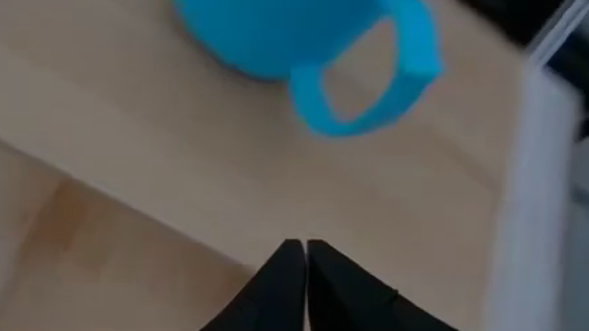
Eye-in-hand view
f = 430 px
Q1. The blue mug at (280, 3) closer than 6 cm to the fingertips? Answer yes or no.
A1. no

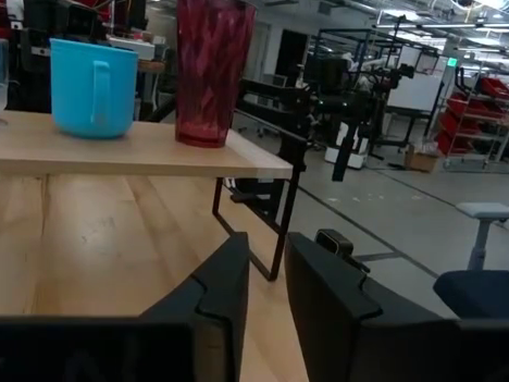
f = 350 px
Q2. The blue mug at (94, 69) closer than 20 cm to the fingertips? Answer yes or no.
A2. no

